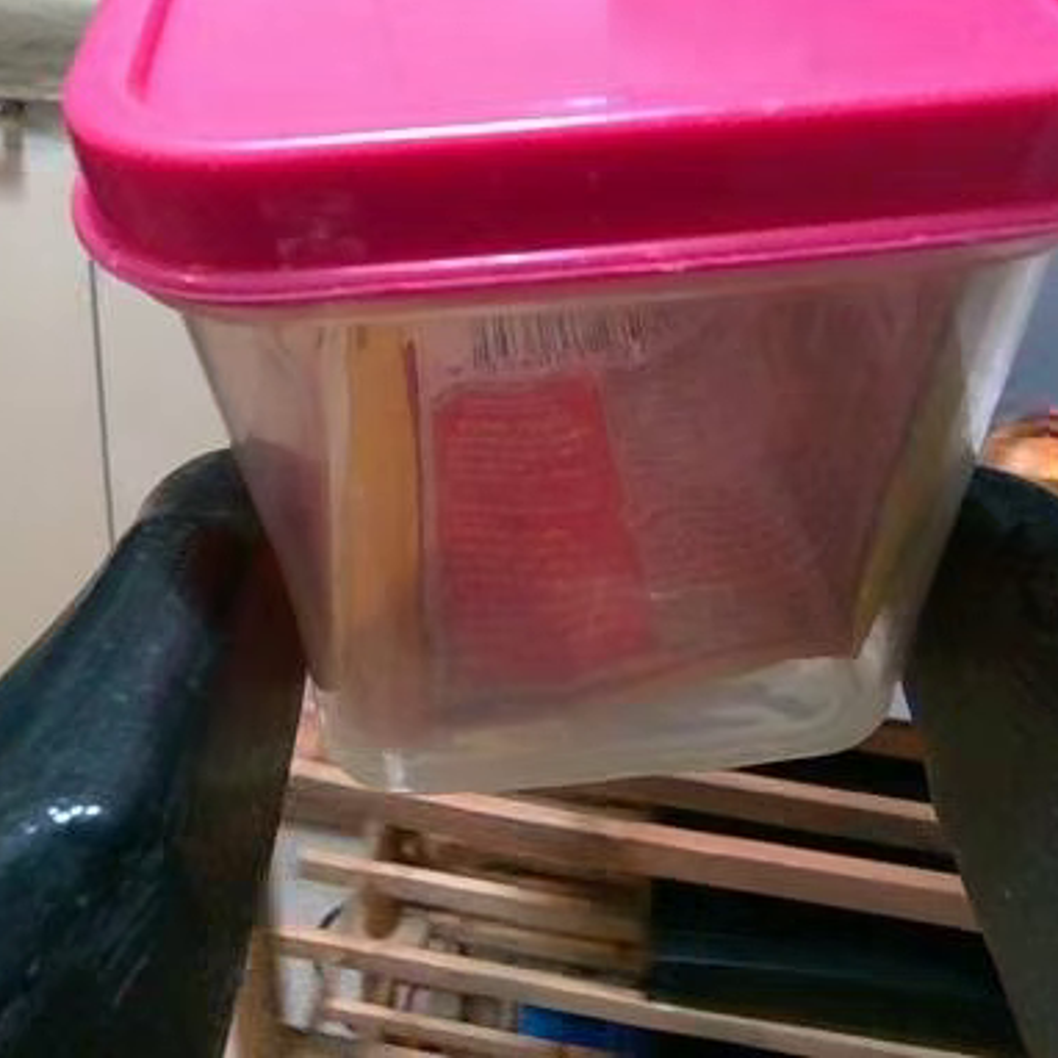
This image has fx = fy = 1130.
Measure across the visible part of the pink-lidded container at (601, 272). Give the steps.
Real span ≈ 6.4 cm
Endpoints: (91, 22), (976, 457)
Apparent span = √((976 − 91)² + (457 − 22)²) = 986 px
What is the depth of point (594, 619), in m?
0.09
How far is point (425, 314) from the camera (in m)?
0.06
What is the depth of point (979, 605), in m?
0.08
